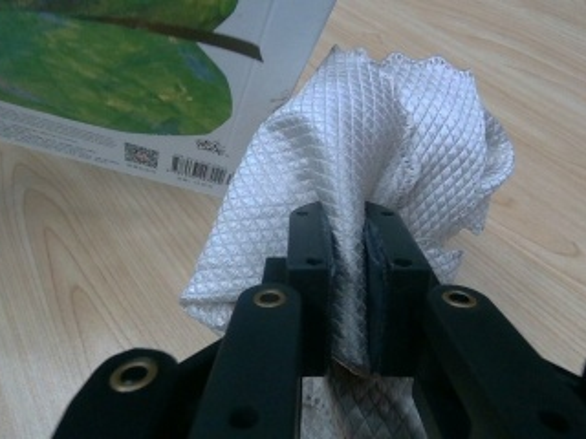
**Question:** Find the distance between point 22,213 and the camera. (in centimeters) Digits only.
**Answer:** 25.1

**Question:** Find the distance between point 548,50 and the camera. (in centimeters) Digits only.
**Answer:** 30.4

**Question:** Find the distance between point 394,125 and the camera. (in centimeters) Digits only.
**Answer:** 11.0

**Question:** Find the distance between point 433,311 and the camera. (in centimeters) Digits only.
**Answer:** 6.7

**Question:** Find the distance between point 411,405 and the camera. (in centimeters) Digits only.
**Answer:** 8.3

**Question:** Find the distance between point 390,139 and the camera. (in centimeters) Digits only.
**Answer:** 11.1

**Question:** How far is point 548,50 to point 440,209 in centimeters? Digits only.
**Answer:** 27.5

